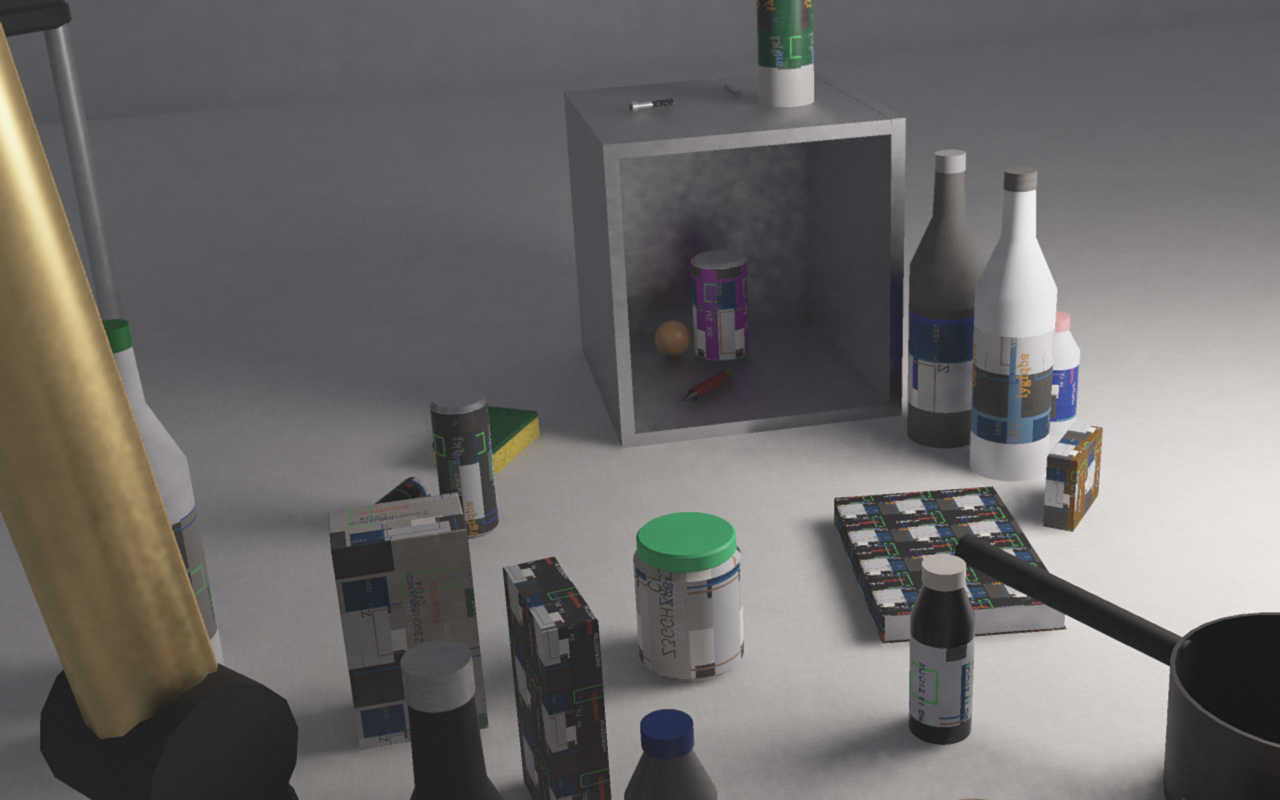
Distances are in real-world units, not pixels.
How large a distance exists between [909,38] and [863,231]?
247.1 cm

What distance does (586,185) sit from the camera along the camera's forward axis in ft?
5.350

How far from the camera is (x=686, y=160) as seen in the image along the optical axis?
5.925ft

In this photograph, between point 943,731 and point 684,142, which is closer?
point 943,731

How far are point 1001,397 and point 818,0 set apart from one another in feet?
8.675

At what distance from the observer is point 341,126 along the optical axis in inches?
132.43

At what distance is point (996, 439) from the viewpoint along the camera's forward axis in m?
1.440

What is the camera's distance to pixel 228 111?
3625mm

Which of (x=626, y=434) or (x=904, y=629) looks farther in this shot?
(x=626, y=434)

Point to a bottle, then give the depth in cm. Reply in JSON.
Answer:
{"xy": [941, 654], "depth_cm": 102.8}

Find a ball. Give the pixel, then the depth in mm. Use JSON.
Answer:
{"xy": [672, 338], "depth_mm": 1766}

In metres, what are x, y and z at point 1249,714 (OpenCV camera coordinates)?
(0.430, 0.222, 1.043)

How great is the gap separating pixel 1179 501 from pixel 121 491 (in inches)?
38.49

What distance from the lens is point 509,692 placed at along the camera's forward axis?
114.9 centimetres

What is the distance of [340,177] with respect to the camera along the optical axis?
2874mm

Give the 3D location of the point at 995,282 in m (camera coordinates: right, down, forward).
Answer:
(0.335, -0.111, 1.393)

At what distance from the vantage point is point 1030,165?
2660 mm

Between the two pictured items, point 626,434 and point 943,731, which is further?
point 626,434

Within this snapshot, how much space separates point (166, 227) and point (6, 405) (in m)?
1.891
